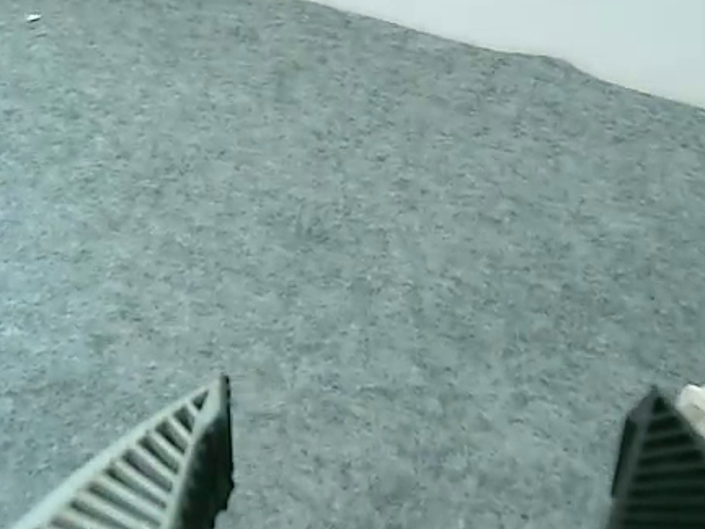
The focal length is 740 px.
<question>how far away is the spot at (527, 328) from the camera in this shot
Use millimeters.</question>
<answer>In this image, the depth of the spot at (527, 328) is roughly 310 millimetres.</answer>
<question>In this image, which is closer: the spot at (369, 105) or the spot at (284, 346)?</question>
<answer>When the spot at (369, 105) and the spot at (284, 346) are compared by distance to the camera, the closer is the spot at (284, 346).</answer>
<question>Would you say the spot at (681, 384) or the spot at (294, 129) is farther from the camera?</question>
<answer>Of the spot at (681, 384) and the spot at (294, 129), the one farther from the camera is the spot at (294, 129).</answer>
